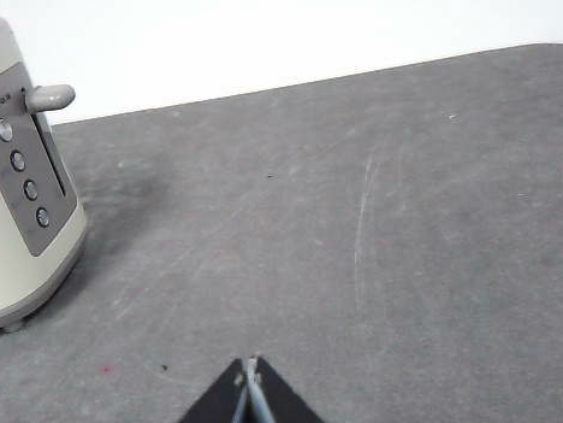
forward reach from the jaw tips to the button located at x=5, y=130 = 24.5 cm
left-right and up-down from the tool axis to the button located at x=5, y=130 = left by 15.3 cm, then up by 2.8 cm
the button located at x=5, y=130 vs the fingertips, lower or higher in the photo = higher
